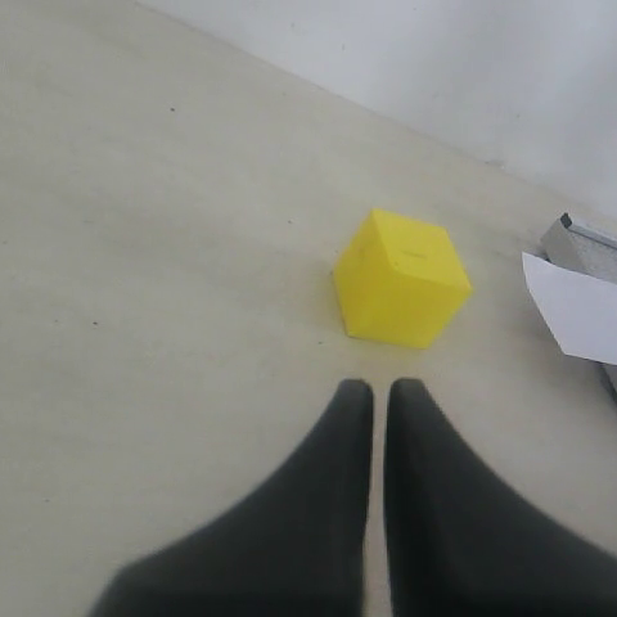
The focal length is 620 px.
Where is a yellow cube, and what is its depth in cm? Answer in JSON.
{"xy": [400, 277], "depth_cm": 36.3}
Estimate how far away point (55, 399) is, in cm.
27.5
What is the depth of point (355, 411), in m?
0.100
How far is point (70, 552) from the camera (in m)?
0.236
